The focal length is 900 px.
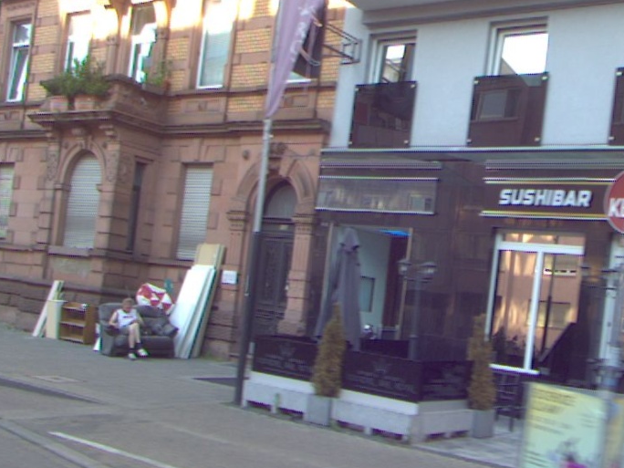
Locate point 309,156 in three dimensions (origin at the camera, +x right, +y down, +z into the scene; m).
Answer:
(0.00, -1.44, 18.14)

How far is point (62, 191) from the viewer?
72.7 ft

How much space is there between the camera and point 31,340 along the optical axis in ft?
66.0

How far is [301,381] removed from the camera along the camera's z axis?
39.8ft

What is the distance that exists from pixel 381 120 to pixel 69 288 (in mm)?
8340

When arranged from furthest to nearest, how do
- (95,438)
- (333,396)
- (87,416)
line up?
1. (333,396)
2. (87,416)
3. (95,438)

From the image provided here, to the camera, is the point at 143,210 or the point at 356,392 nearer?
the point at 356,392

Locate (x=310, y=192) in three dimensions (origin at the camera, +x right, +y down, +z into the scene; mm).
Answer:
(28, -776, 18061)

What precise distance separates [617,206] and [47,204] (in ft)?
45.4

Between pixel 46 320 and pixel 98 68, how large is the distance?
6.45m

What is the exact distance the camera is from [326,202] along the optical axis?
17.8 metres

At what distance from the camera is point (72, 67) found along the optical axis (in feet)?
82.6

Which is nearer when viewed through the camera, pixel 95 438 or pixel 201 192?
pixel 95 438

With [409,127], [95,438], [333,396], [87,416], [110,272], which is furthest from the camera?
[110,272]

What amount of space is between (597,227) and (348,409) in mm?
5253

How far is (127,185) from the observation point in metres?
20.9

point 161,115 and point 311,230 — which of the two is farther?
point 161,115

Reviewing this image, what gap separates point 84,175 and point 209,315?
4931mm

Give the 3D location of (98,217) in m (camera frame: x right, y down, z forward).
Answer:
(-4.67, -0.29, 21.03)

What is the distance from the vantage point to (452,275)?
1554cm

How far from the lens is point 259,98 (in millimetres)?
19682

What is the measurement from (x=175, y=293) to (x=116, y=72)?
583cm

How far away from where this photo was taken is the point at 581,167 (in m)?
14.1
